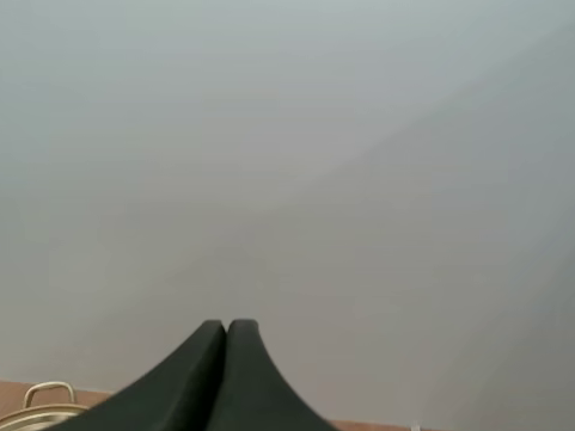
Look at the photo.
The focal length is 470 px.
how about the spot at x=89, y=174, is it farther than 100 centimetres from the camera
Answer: Nope
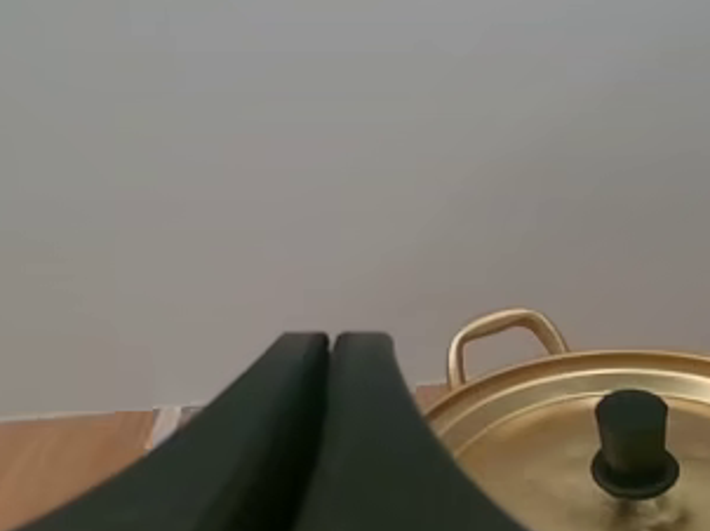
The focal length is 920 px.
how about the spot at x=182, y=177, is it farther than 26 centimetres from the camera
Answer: Yep
